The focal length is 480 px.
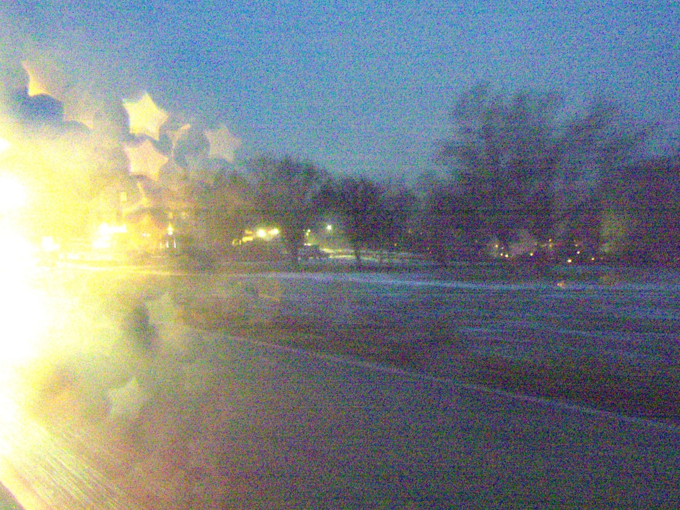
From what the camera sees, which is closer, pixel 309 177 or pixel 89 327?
pixel 89 327

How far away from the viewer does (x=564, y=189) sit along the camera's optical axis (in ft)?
67.3

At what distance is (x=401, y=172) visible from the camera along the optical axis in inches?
1234

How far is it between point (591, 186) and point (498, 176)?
4.26 meters

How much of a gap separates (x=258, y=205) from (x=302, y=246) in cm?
465

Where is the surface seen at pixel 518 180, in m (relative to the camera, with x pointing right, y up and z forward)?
(8.22, 3.32, 21.46)

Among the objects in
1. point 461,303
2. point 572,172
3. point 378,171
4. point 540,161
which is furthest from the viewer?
point 378,171

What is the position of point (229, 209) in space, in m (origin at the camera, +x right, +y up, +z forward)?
(-9.05, 3.67, 39.60)

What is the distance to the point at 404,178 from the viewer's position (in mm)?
31270

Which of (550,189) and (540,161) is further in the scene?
(550,189)

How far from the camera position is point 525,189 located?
70.5 ft

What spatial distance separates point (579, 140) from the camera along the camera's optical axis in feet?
67.7

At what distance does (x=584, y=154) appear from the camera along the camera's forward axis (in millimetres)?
21191

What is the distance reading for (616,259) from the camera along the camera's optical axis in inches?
2483

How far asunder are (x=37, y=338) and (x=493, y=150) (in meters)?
17.4

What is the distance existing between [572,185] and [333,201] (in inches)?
823

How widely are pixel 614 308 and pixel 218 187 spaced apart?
105ft

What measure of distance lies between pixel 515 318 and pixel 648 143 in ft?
53.1

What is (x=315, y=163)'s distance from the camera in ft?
115

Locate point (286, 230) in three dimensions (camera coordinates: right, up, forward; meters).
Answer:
(-3.94, 1.80, 35.52)

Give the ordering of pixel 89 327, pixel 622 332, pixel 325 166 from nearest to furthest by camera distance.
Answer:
pixel 622 332 < pixel 89 327 < pixel 325 166

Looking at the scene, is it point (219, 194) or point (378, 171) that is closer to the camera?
point (378, 171)

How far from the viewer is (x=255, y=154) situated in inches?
1485
